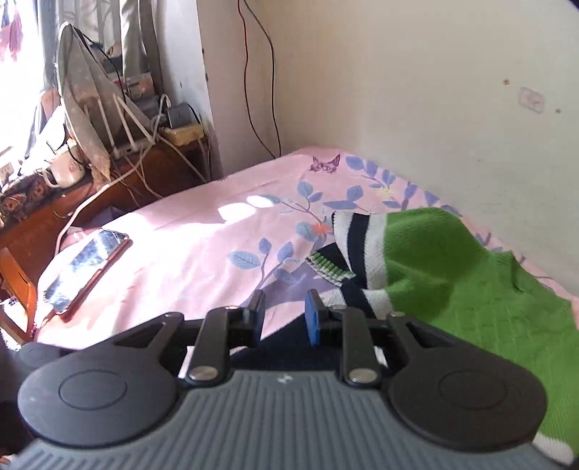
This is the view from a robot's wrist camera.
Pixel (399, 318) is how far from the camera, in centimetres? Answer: 8.3 centimetres
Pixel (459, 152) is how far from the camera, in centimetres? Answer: 33.3 centimetres
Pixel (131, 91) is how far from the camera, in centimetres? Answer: 58.6 centimetres
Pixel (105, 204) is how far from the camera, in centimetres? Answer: 46.0 centimetres
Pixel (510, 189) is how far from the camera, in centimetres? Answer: 28.3 centimetres
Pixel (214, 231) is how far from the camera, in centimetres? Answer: 34.5 centimetres
